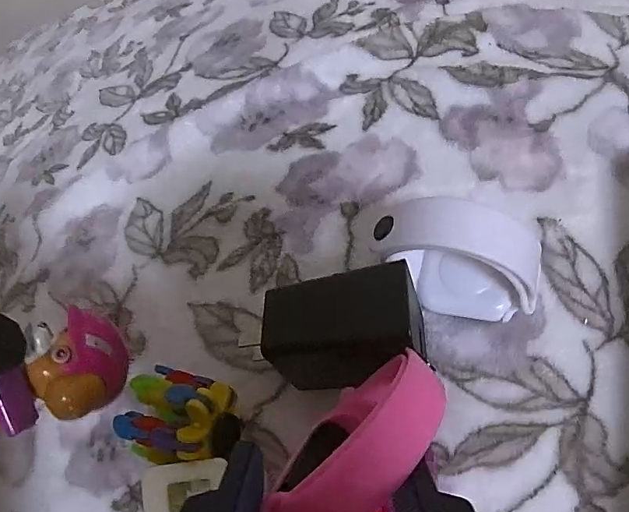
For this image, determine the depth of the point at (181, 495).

14.5 centimeters

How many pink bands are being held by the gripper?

One

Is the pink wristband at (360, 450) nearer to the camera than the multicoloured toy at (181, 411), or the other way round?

The pink wristband

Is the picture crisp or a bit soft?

A bit soft and grainy

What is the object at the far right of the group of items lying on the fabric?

It is a white curved band-like object with a dark round spot at one end.

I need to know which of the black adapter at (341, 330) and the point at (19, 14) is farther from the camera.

The point at (19, 14)

